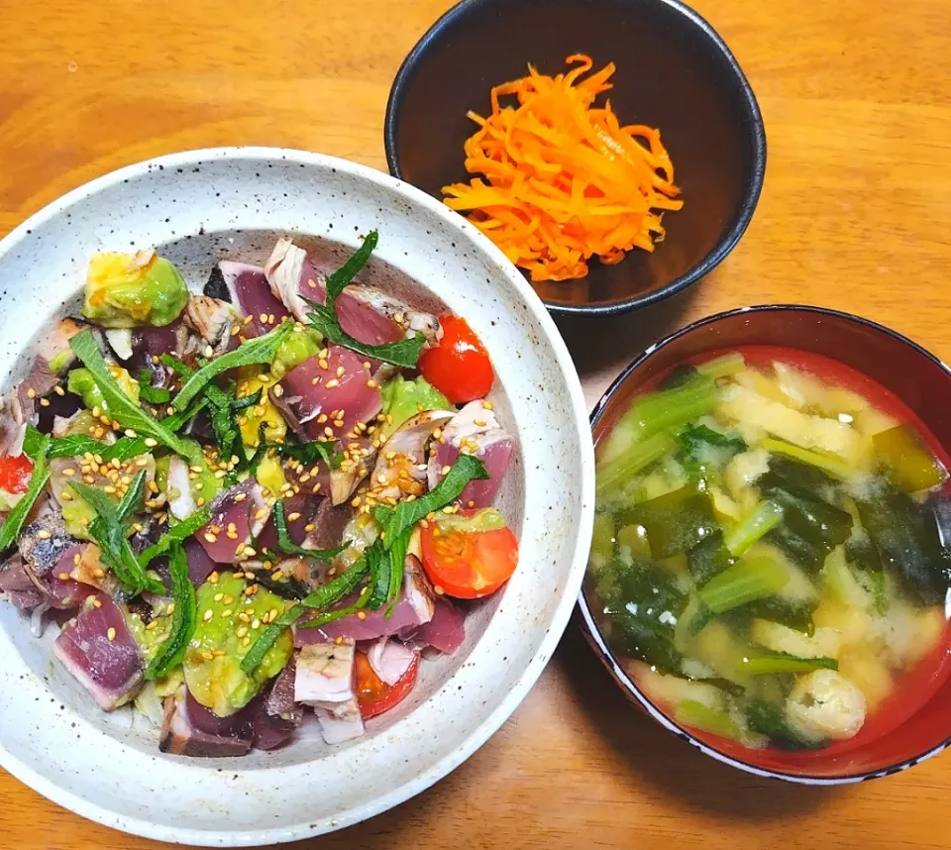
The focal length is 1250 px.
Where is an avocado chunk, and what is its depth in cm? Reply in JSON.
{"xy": [232, 644], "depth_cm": 36.7}
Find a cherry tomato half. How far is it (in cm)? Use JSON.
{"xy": [469, 559], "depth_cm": 36.8}
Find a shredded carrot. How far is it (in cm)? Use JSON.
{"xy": [564, 175], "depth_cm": 43.5}
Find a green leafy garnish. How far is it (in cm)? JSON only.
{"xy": [333, 323], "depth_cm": 37.3}
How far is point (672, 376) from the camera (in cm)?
41.9
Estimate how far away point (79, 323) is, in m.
0.380
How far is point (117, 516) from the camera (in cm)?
36.5
